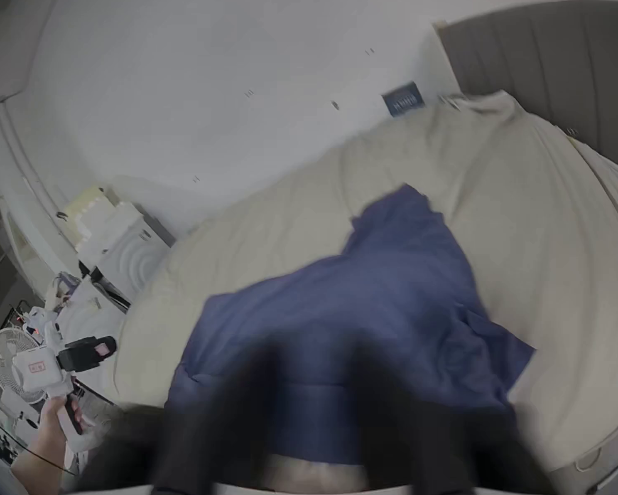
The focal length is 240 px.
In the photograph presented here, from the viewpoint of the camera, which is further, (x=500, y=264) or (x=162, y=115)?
(x=162, y=115)

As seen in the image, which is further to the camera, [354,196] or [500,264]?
[354,196]

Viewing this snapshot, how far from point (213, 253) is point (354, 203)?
619 millimetres

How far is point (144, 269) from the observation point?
1426mm

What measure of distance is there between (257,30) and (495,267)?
1.259 metres

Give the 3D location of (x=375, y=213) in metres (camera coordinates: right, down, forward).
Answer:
(0.124, -0.062, 0.427)

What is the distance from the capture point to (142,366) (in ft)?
1.986

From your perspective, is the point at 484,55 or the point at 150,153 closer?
the point at 484,55

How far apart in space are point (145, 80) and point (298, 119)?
100.0cm

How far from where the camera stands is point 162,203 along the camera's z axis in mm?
1560

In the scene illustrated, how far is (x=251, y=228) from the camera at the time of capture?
2.835ft

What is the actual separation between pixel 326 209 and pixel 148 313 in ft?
3.001

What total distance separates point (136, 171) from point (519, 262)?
6.673 ft

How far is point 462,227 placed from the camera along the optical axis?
0.339 metres

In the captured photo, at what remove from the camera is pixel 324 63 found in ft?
2.811

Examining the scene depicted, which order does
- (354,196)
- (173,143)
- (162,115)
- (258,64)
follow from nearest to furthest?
(354,196) < (258,64) < (162,115) < (173,143)

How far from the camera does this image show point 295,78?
92.2 centimetres

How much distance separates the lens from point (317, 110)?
1.016 meters

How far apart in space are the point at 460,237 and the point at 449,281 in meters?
0.167

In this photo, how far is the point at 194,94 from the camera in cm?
100.5

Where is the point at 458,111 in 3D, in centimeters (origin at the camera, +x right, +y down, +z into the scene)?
(48.9, -43.4, 57.8)

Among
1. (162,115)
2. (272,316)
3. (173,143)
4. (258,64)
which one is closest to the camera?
(272,316)

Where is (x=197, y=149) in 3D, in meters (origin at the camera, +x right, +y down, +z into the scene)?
(-0.677, -0.572, 1.235)
